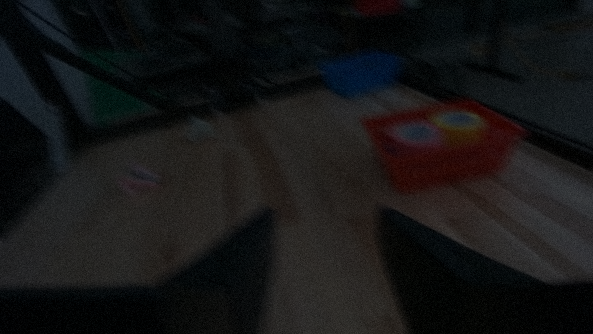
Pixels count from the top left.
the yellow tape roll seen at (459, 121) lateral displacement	18.8 centimetres right.
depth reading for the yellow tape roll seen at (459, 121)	37.3 centimetres.
